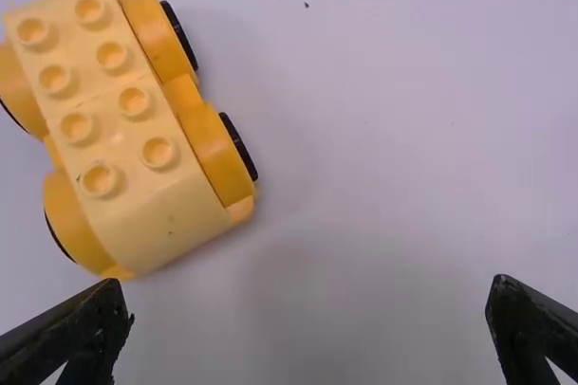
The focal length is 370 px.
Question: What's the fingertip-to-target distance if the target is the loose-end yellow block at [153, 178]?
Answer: It's 51 millimetres.

